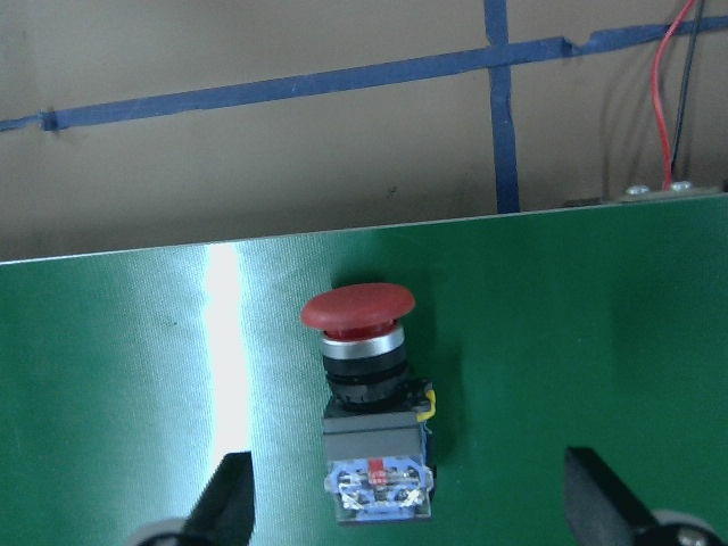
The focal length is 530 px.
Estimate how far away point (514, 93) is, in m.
0.250
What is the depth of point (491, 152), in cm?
25.4
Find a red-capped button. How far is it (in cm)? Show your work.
Location: (357, 312)
Edge pixels: (301, 316), (413, 306)
Size in the image = √((413 - 301)² + (316 - 306)²) = 112 px
Real size ≈ 4.0 cm
Depth = focal length × real size / size in the image = 530 × 4.0 / 112 = 18.9 cm
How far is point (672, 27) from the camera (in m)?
0.235
